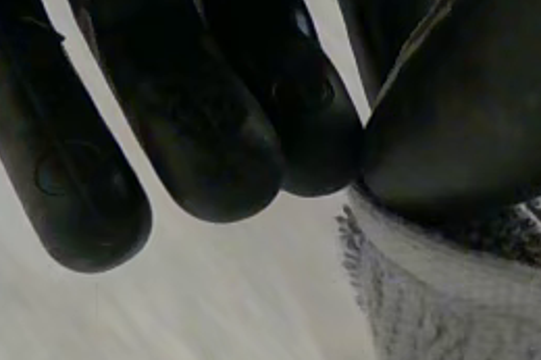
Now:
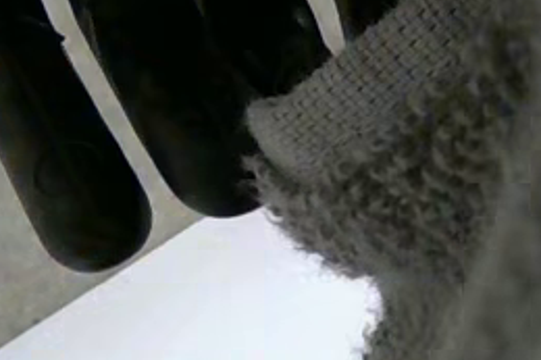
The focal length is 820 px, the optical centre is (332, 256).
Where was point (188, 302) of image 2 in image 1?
out of view
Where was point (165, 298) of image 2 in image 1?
out of view
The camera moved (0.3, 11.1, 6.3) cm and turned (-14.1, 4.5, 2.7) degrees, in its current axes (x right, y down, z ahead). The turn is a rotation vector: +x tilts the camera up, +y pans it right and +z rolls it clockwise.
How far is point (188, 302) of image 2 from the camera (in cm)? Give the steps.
Match in image 1: out of view, so can't triangulate
Depth by eye ~ 45.6 cm
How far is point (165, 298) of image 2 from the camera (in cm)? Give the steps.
Match in image 1: out of view, so can't triangulate
Depth by eye ~ 47.4 cm
